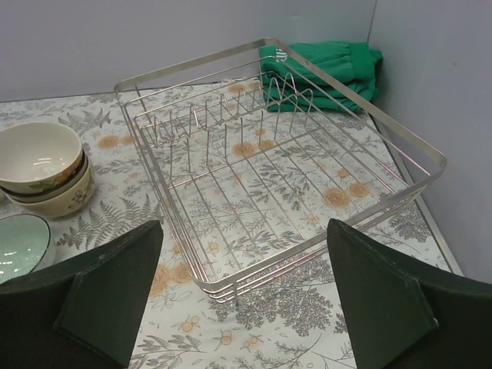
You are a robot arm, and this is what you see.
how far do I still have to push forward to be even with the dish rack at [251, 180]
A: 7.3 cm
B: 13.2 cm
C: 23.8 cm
C
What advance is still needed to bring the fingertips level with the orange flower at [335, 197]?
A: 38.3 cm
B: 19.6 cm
B
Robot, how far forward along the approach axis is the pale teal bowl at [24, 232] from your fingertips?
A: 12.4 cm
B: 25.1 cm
A
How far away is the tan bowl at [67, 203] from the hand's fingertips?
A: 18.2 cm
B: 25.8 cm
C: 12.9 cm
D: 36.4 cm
D
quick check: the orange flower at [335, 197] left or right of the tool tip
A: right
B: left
A
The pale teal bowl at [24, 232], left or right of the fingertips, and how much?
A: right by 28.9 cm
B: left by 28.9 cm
B
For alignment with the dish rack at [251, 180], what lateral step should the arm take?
right by 0.9 cm
